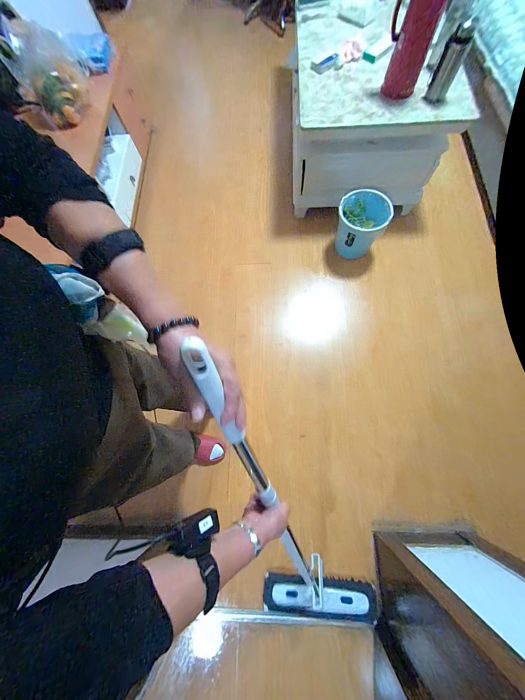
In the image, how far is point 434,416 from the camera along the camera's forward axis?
110.6cm

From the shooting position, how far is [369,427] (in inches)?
43.90

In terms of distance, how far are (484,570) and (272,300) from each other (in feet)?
4.102

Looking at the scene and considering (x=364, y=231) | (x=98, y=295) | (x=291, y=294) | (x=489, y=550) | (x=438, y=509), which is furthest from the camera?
(x=291, y=294)

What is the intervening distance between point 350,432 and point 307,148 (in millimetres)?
1288

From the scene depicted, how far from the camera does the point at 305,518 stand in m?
0.959

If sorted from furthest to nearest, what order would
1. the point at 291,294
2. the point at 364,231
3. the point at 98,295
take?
1. the point at 291,294
2. the point at 364,231
3. the point at 98,295

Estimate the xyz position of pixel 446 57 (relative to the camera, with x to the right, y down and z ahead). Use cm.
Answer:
(66.4, -105.6, 89.9)

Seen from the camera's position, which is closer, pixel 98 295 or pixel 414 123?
pixel 98 295

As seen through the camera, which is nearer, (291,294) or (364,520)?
(364,520)

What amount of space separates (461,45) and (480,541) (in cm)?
173.2

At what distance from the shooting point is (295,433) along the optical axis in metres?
1.100

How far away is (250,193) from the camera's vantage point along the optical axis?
1.531m

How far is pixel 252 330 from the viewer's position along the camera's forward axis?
50.24 inches

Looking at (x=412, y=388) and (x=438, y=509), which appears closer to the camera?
(x=438, y=509)

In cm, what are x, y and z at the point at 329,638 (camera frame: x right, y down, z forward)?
(28.9, 124.3, 107.4)

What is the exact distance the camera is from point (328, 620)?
2.925ft

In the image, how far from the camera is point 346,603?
0.886 metres

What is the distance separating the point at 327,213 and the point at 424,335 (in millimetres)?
819

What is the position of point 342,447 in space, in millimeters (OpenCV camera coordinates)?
(350, 426, 1088)

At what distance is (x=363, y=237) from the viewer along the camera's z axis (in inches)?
46.48

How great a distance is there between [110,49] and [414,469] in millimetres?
2352

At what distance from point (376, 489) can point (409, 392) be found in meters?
0.454
